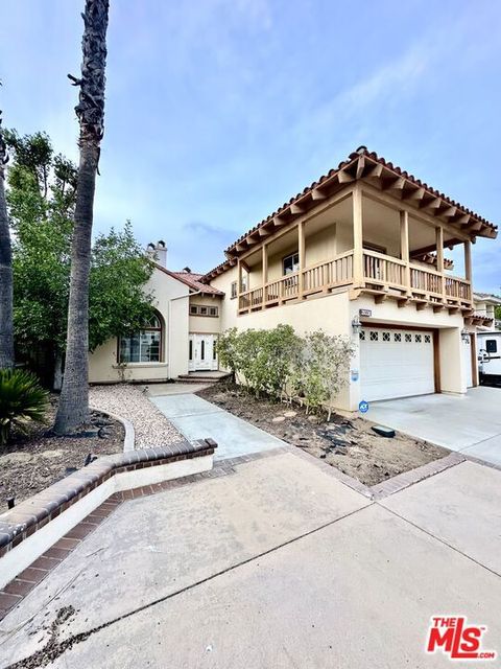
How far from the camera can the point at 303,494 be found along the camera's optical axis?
351 cm

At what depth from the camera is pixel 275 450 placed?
4918mm

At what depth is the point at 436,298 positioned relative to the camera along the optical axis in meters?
8.79

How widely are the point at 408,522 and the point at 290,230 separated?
8.59 metres

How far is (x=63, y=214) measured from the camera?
1268cm

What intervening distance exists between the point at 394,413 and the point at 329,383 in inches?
85.3

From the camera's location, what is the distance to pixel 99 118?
5062 mm

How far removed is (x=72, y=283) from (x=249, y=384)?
6.14 meters

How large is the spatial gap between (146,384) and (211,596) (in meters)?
10.9

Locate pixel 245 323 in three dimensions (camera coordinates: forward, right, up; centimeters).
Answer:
(1183, -21, 48)

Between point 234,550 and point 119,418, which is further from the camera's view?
point 119,418

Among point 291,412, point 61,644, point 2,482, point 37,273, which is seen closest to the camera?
point 61,644

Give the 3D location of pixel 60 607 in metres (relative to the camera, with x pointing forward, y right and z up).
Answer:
(1.97, -1.39, -2.00)

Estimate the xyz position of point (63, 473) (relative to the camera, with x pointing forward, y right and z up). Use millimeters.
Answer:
(3455, -2399, -1771)

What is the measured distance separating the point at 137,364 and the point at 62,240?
225 inches

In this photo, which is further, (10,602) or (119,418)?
(119,418)

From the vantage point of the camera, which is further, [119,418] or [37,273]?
[37,273]

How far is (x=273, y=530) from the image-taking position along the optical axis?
2.84 meters

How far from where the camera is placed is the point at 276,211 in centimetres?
911

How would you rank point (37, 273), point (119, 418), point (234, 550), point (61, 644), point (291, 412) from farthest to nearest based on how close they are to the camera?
point (37, 273), point (291, 412), point (119, 418), point (234, 550), point (61, 644)

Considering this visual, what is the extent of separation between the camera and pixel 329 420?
6.53 metres

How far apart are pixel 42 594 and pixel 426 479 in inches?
180

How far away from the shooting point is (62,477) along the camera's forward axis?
3.35 meters
